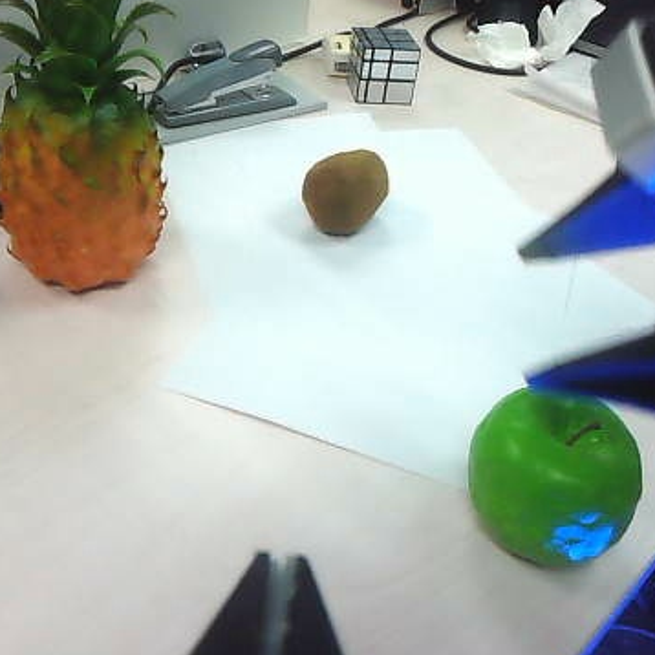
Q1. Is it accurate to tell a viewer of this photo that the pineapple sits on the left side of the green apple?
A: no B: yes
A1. B

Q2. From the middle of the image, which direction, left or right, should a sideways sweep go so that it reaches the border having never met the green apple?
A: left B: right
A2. A

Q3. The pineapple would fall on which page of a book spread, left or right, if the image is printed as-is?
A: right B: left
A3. B

